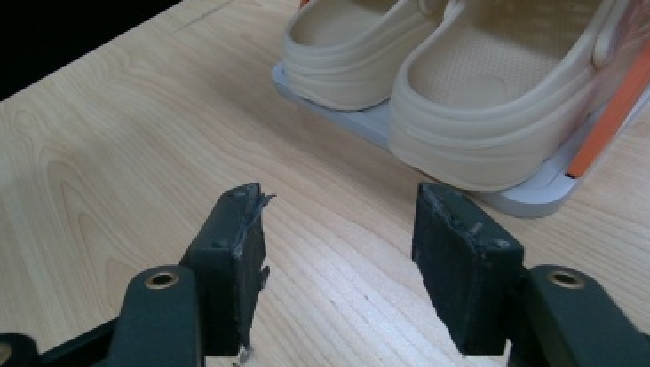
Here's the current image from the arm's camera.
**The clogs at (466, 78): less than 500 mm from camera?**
yes

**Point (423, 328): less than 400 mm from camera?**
yes

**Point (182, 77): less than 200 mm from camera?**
no

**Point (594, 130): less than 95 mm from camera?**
no

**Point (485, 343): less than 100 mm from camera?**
yes

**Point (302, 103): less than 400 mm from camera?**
yes

